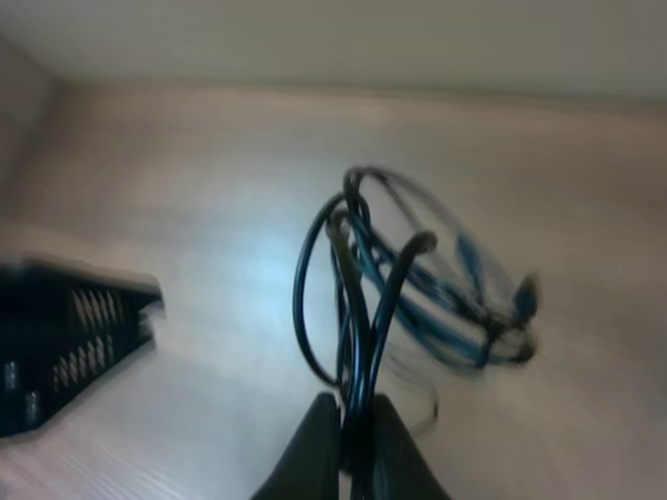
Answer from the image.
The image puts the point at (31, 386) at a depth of 223 mm.
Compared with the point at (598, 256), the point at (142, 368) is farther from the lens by 162 mm.
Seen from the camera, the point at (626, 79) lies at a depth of 425 mm.
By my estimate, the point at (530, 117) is 482 mm from the camera.
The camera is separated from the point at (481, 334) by 431 mm.
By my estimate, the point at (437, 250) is 475 mm from the camera.
